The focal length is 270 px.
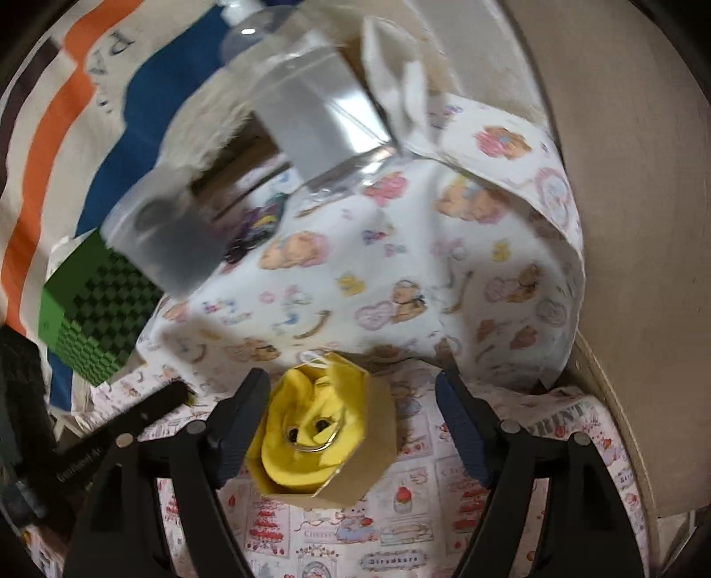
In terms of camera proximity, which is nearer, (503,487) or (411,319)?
(503,487)

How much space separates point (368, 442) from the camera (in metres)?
0.146

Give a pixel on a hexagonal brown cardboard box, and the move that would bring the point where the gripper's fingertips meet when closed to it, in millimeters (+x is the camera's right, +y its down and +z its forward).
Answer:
(378, 440), offset (14, 51, 23)

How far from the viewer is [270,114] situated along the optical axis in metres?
0.151

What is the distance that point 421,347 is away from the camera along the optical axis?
0.224 metres

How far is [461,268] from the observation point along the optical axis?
16.7 centimetres

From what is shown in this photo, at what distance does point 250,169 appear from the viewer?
0.238 metres

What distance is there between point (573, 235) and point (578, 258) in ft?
0.099

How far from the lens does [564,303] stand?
0.177 m

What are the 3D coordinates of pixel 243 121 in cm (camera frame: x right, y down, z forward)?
(-8.7, -14.2, 16.9)

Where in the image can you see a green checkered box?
[96, 311]

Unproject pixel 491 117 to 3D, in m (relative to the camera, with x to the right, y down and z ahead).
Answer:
(0.087, -0.116, 0.127)

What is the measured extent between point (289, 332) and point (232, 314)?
4.5 centimetres

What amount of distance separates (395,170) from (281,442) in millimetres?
222

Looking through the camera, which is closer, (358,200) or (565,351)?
(358,200)

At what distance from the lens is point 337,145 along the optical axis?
0.168 m

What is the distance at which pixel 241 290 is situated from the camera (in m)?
0.177

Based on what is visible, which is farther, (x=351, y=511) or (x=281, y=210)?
(x=281, y=210)

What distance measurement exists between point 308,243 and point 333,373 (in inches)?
3.31
